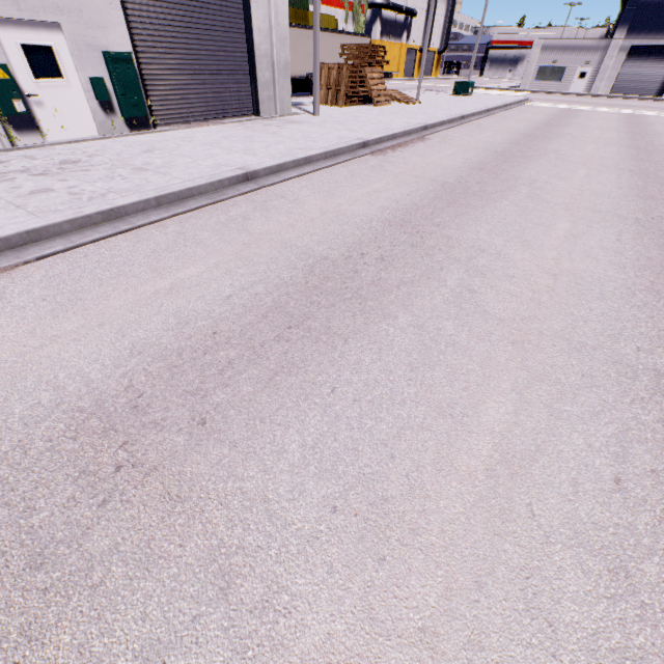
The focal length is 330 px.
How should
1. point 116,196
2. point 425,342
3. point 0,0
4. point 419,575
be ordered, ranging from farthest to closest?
point 0,0 → point 116,196 → point 425,342 → point 419,575

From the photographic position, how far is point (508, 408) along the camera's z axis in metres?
2.68

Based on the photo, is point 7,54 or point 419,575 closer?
point 419,575

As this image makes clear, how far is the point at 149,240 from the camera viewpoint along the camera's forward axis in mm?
4902

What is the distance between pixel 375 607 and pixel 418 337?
2235mm

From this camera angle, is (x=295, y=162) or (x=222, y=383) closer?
(x=222, y=383)

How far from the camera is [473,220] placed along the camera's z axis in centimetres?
597

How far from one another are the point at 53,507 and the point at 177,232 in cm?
414

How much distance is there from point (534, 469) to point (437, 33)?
311 feet

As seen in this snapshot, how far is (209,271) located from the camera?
4246 millimetres

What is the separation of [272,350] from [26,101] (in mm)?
10828

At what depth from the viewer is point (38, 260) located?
4312 millimetres

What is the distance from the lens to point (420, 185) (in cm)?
763

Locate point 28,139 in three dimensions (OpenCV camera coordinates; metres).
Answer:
(-7.96, -5.05, 8.71)

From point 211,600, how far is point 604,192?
1021 cm

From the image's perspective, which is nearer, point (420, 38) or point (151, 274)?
point (151, 274)

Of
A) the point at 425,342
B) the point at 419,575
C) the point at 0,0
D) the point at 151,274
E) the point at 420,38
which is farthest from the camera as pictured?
the point at 420,38

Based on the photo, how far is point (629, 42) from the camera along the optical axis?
36594mm

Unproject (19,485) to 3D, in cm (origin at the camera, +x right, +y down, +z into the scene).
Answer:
(-197, 96, 209)

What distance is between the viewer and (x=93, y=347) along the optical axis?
308 centimetres

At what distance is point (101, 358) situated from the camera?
117 inches

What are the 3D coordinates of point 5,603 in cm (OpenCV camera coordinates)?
(-161, 134, 164)

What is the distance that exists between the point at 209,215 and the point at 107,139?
629 centimetres
